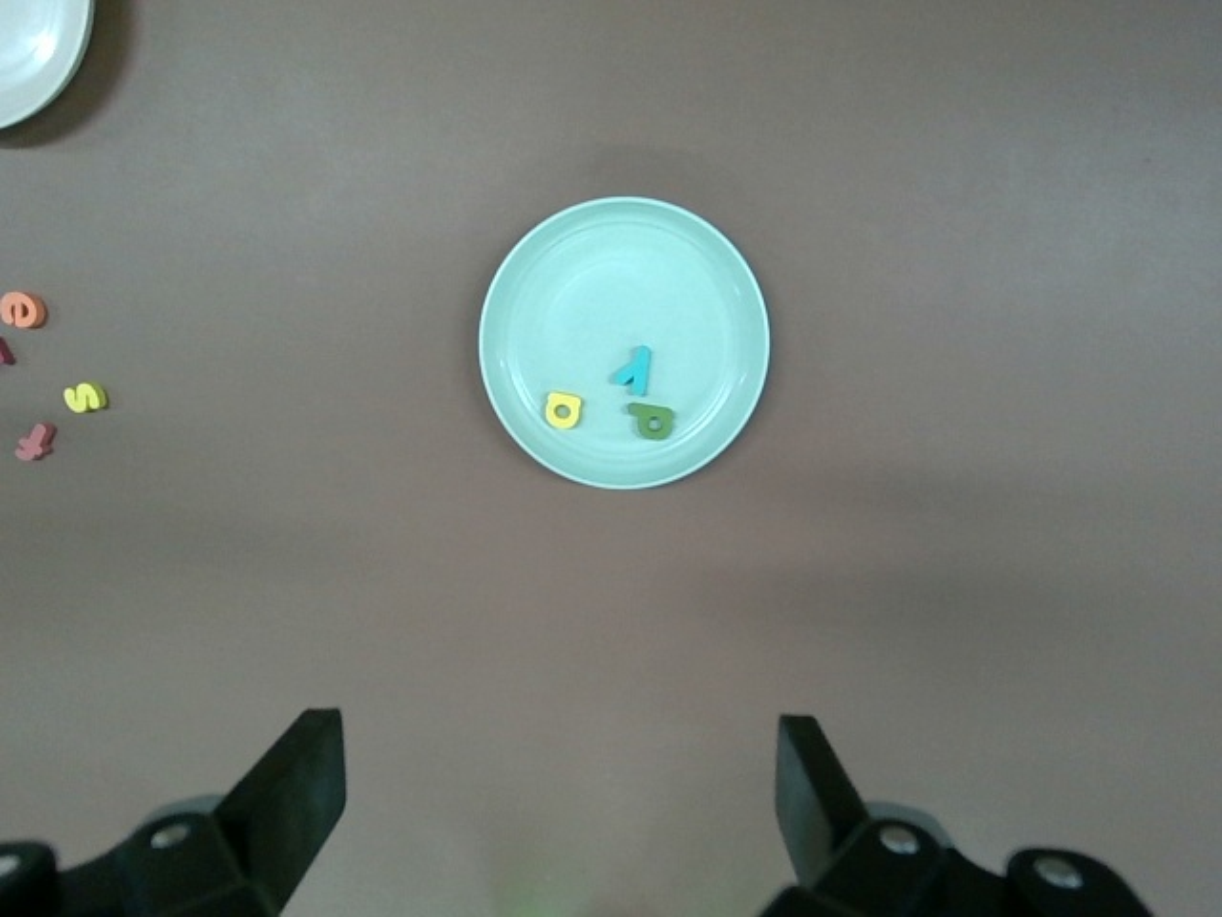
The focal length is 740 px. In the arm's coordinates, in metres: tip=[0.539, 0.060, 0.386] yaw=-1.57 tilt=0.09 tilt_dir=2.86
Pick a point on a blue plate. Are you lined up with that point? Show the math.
Blue plate: pixel (621, 306)
Spot straight below the gripper: (609, 436)
Error right in the image: about 0.009 m
Error up in the image: about 0.093 m
Image right, in the arm's axes = (cos(yaw), sin(yaw)) = (cos(-1.57), sin(-1.57)) = (0.001, -1.000)
Image up, in the arm's axes = (-sin(yaw), cos(yaw)) = (1.000, 0.001)
Move = error right * image right + error up * image up = 0.009 * (0.001, -1.000) + 0.093 * (1.000, 0.001) = (0.093, -0.009) m
New position = tip + move = (0.539, 0.060) + (0.093, -0.009) = (0.632, 0.051) m
Length of the move = sqrt(0.093^2 + (-0.009)^2) = 0.093 m
Lined up (within 0.02 m)? 0.093 >= 0.02, so no
